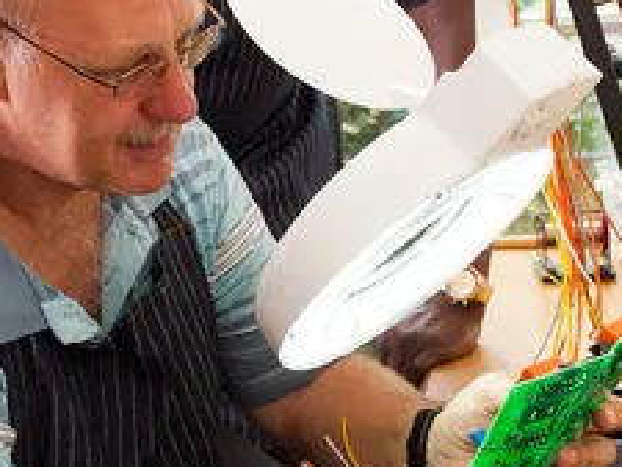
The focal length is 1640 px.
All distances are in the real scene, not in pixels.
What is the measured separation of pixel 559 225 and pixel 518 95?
23.3 inches

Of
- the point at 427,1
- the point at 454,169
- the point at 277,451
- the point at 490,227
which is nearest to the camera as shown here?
the point at 454,169

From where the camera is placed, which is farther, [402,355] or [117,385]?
[402,355]

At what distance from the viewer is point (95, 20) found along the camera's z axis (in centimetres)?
141

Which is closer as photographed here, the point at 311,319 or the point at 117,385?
the point at 311,319

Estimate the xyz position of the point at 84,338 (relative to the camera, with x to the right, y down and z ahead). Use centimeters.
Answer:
(-20, 9, 146)

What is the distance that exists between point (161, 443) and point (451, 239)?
538 millimetres

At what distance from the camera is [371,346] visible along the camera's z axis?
197 cm

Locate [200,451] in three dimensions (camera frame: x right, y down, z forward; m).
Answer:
(-0.11, 0.21, 1.60)

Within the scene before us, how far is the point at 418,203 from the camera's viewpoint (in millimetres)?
957

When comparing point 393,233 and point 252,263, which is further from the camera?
point 252,263

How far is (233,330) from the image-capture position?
1.67 m

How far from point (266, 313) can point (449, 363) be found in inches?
34.3

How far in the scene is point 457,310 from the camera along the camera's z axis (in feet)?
6.33

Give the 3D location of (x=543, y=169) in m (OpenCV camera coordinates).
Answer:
(0.15, -0.04, 1.12)

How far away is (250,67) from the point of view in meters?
2.01

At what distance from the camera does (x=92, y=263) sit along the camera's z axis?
153 centimetres

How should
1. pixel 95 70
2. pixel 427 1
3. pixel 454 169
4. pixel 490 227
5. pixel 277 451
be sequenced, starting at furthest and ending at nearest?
pixel 427 1, pixel 277 451, pixel 95 70, pixel 490 227, pixel 454 169

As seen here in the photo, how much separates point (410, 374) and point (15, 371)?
23.2 inches

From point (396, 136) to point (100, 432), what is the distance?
0.63m

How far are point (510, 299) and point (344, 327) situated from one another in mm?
1062

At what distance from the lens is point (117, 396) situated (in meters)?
1.52

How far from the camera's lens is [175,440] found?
1577mm
